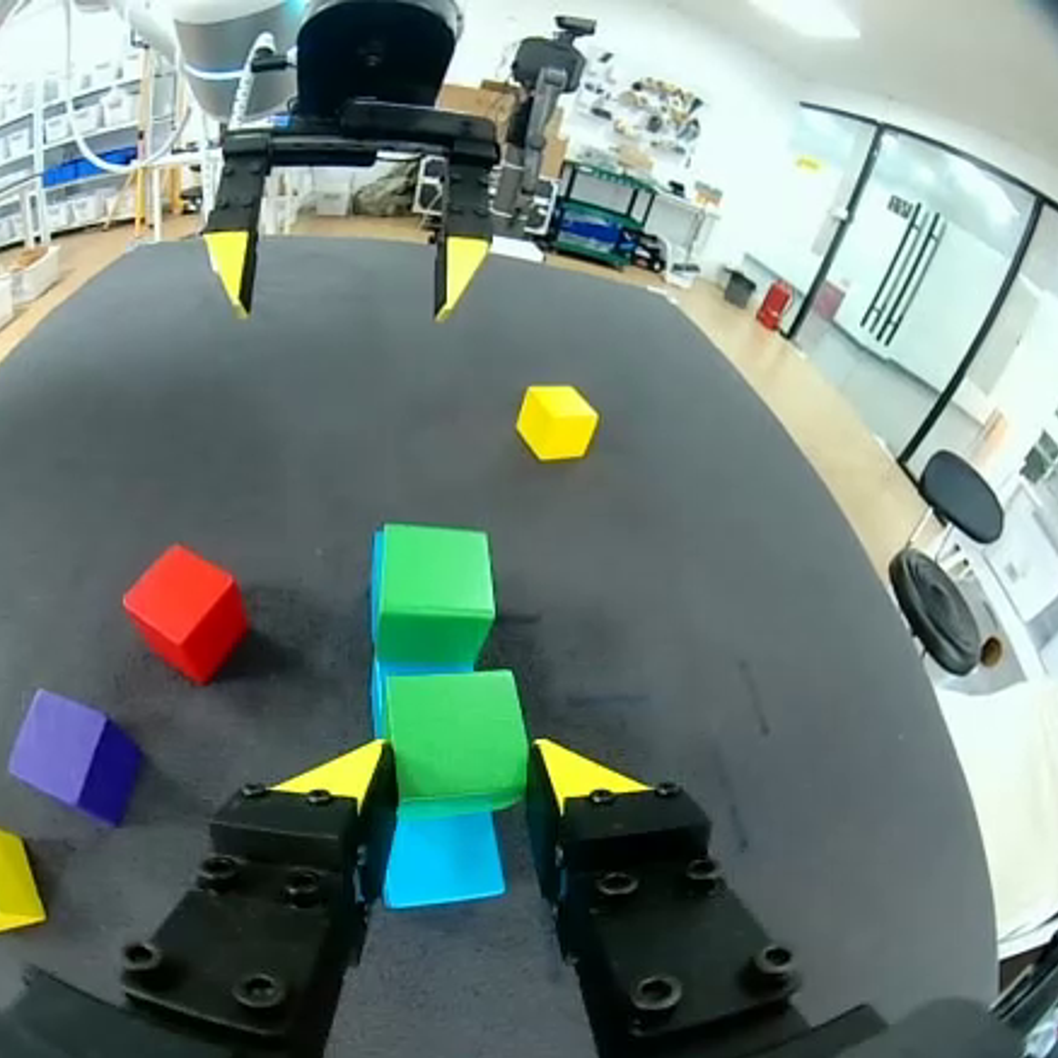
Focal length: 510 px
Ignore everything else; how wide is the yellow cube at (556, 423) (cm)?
4.3
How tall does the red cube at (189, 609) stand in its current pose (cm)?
3.0
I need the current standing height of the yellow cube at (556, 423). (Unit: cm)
3.0
